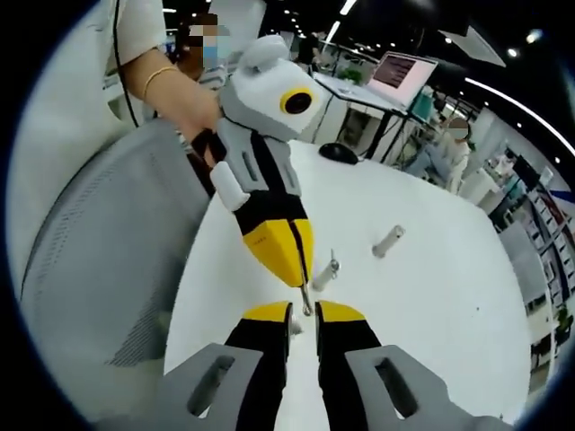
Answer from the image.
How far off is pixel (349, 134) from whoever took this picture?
roughly 240.4 cm
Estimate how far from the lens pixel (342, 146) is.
roughly 47.3 cm
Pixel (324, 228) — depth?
roughly 31.6 cm
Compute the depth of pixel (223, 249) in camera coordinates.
roughly 24.7 cm
